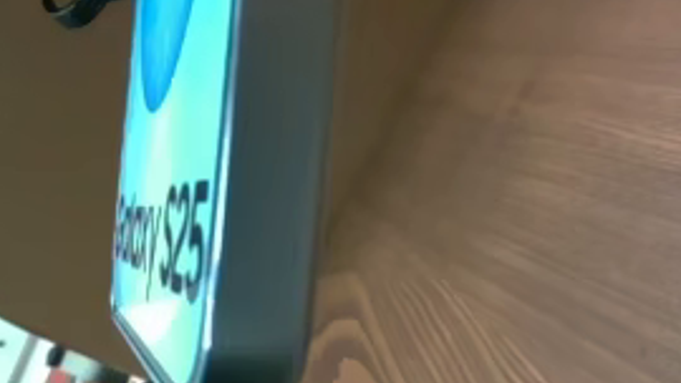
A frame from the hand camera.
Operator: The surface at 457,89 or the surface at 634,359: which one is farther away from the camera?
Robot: the surface at 457,89
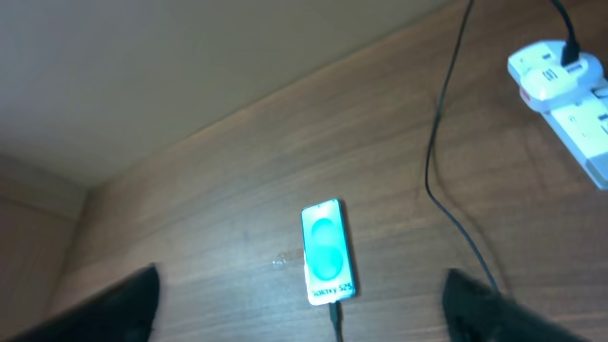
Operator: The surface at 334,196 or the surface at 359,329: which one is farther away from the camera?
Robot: the surface at 334,196
